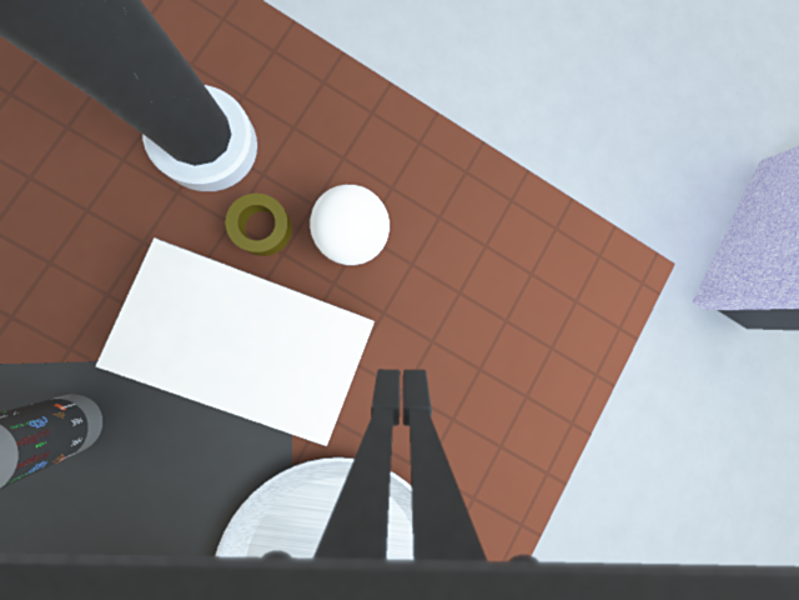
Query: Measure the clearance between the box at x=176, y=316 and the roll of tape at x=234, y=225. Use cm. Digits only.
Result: 1.8
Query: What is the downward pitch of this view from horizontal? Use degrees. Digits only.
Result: 83
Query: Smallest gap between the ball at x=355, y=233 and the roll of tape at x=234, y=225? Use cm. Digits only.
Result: 2.5
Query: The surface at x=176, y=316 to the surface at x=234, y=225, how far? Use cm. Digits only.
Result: 8.9
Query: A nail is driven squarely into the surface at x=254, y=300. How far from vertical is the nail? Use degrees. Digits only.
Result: 0
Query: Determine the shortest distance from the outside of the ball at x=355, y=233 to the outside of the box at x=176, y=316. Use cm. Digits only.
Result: 3.6
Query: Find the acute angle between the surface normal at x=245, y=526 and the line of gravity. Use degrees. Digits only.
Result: 23
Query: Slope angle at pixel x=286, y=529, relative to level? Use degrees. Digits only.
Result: 0
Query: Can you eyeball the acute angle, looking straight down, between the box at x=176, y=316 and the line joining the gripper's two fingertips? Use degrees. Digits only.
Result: 20
